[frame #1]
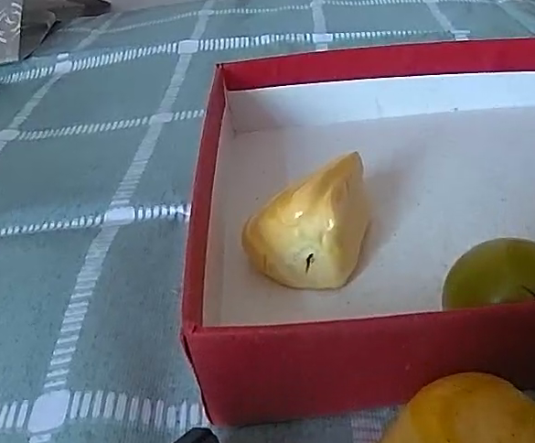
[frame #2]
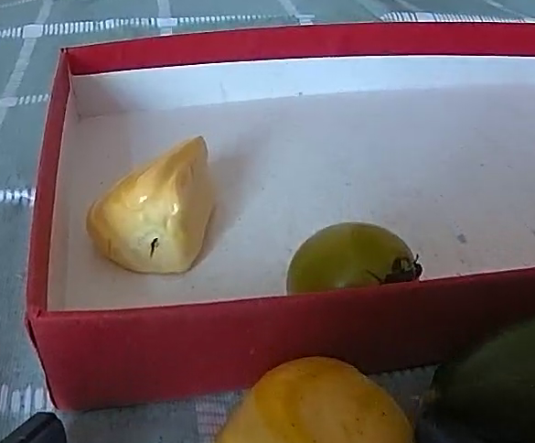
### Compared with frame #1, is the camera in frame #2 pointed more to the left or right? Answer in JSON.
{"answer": "right"}

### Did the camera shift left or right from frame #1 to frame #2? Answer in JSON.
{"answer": "right"}

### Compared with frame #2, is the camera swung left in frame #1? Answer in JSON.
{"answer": "yes"}

